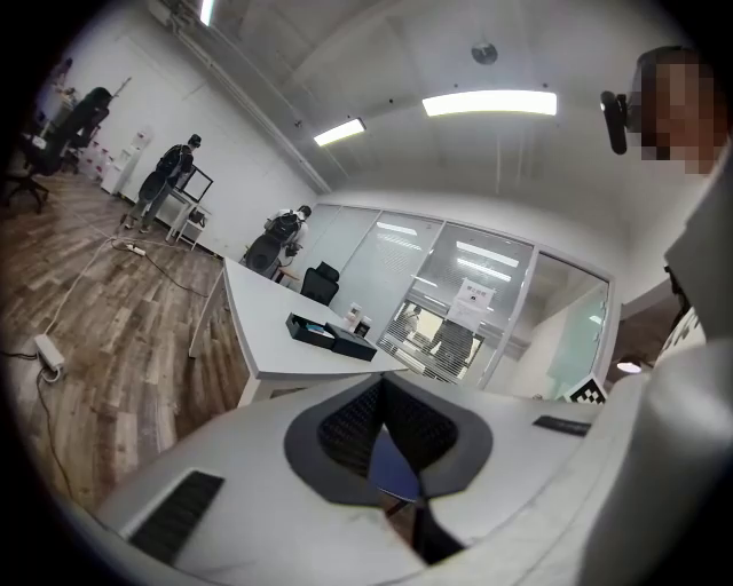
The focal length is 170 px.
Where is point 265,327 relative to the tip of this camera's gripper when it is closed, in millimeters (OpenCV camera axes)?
(-354, 71, 377)

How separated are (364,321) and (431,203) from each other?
6.773 feet

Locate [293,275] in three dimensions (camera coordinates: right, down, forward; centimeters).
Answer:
(-120.2, -20.2, 243.2)

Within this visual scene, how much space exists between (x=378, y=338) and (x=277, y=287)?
1.191m

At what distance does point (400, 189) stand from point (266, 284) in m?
2.661

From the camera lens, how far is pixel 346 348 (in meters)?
0.689

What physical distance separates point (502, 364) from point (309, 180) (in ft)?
16.223

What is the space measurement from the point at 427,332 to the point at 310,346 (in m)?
1.352

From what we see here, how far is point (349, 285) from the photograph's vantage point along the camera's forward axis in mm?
2349

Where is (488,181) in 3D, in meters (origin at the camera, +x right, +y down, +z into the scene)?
(1.660, -1.566, 1.998)

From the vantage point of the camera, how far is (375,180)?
3.144m

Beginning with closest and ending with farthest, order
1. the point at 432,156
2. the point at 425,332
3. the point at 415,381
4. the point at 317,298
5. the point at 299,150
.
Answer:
the point at 415,381 < the point at 425,332 < the point at 317,298 < the point at 432,156 < the point at 299,150

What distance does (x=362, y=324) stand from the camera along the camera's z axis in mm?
1123

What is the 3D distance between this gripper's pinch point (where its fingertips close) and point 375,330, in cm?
186.3

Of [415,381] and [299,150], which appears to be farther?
[299,150]

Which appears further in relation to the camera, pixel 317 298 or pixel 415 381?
pixel 317 298

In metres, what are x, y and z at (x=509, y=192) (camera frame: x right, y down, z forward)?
(1.816, -1.296, 1.793)

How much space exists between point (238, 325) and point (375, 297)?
1.725 meters

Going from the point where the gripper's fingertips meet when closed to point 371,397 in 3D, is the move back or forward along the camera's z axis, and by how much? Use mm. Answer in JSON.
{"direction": "back", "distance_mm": 21}

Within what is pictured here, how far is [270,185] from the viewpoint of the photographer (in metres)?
3.079

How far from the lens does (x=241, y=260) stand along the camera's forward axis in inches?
124.66

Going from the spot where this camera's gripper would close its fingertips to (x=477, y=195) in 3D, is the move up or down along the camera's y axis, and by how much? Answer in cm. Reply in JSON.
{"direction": "up", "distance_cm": 134.7}

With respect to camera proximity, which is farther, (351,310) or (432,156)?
(432,156)

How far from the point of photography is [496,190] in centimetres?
173.6

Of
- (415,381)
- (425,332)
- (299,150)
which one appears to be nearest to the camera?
(415,381)

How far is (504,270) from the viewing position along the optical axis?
4.948ft

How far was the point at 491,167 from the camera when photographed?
203.0 cm
